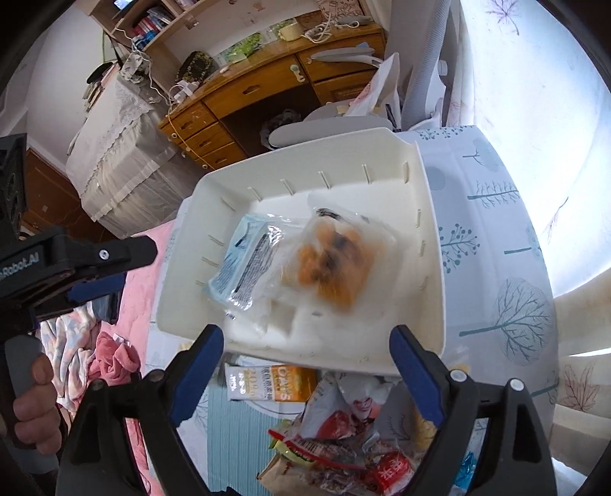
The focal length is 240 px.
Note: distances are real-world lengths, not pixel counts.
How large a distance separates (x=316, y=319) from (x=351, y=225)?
113mm

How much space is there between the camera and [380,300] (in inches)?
9.56

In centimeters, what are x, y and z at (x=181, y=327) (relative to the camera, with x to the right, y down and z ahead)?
(-17.2, 8.9, 28.0)

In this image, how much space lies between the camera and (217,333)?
0.10 meters

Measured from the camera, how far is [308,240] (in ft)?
0.86

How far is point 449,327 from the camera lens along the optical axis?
0.20m

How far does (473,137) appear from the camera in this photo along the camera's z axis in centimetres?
26.7

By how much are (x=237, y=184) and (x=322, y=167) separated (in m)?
0.14

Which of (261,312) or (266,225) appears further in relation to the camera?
(266,225)

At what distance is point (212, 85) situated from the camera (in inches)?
31.72

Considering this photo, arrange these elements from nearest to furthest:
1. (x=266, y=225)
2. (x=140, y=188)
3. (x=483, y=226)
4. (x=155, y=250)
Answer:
1. (x=155, y=250)
2. (x=483, y=226)
3. (x=266, y=225)
4. (x=140, y=188)

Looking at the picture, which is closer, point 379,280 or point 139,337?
point 379,280

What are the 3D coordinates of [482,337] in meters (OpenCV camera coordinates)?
(0.184, 0.078, 0.183)

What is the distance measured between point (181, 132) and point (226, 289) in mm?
1174

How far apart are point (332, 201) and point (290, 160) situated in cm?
8.2

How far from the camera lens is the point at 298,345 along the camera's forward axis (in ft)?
0.85

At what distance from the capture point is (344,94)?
79.5cm

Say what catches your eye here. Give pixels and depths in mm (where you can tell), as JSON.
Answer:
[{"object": "light blue snack packet", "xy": [244, 263], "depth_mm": 289}, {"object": "white plastic bin", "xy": [428, 214]}]
